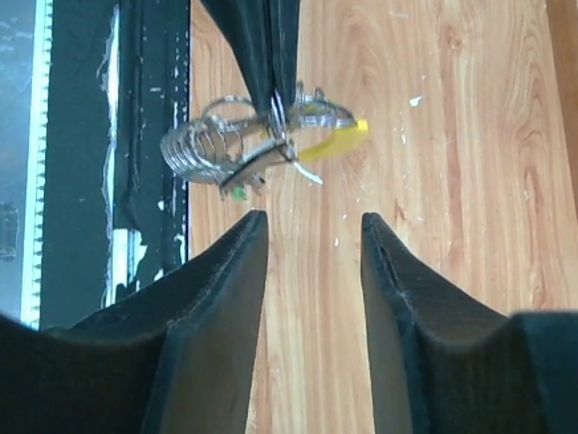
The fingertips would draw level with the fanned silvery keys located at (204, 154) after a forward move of 0.060 meters.
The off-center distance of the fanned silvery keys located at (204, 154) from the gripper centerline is 0.049 meters to the left.
